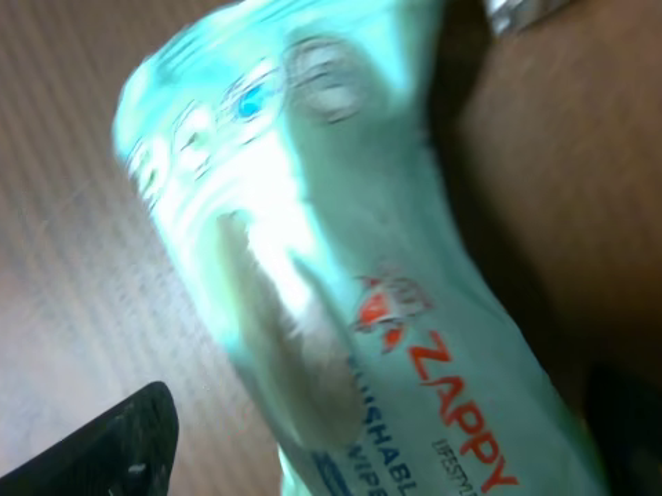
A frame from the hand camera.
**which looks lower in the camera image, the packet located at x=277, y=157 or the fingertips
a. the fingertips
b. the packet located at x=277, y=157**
a

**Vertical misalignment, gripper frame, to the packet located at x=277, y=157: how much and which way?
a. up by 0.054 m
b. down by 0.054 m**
a

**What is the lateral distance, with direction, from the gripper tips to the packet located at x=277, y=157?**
left by 0.014 m

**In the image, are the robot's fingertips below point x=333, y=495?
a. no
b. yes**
a

